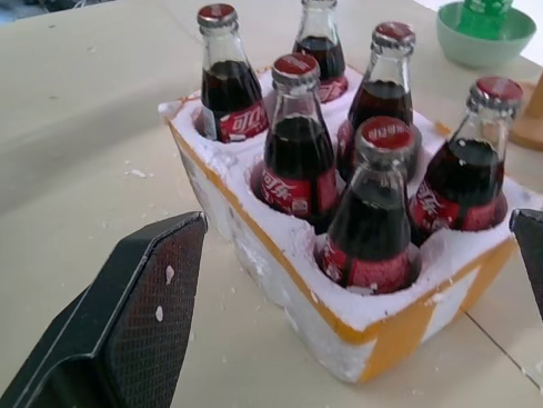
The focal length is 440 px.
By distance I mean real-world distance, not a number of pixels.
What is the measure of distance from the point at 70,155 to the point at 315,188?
0.33m

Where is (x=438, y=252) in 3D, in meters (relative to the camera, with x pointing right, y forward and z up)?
(0.100, 0.257, -0.029)

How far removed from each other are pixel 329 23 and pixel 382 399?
11.34 inches

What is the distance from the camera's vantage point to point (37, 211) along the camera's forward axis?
0.43 metres

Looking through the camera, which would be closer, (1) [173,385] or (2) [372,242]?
(1) [173,385]

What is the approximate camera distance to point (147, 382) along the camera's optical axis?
70 mm

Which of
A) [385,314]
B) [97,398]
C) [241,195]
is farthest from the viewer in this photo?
[241,195]

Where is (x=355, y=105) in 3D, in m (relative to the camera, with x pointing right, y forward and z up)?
(0.060, 0.307, 0.070)

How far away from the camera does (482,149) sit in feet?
0.80

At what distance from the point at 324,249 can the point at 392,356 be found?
3.67 inches

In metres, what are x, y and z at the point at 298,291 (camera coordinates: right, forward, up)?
(0.016, 0.262, -0.053)

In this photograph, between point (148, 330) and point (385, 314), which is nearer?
point (148, 330)

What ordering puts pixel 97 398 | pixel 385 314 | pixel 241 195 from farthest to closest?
1. pixel 241 195
2. pixel 385 314
3. pixel 97 398

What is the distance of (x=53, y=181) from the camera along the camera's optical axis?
0.46m

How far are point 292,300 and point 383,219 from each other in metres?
0.09

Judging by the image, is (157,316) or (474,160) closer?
(157,316)

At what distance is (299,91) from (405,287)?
0.430 ft

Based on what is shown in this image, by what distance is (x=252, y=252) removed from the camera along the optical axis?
316 millimetres

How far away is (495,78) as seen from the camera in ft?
0.76

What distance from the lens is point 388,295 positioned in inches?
9.40

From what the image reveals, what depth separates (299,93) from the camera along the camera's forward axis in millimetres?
254

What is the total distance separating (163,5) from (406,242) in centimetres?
67.9

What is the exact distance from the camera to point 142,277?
0.07m
